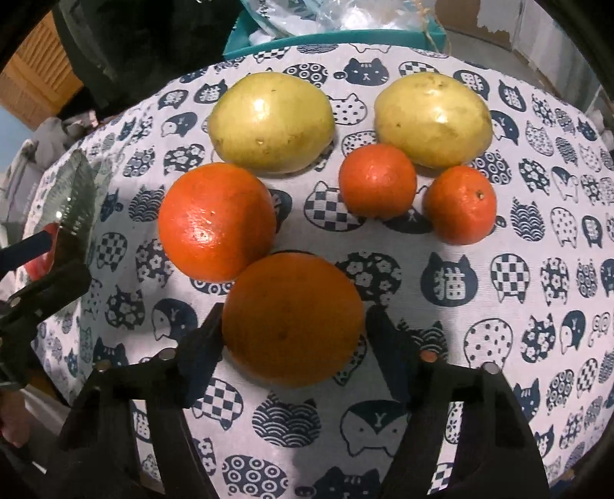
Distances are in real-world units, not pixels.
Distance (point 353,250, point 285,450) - 13 cm.
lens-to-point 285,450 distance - 10 cm.
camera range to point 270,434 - 11 cm.
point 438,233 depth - 12 cm.
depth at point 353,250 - 14 cm.
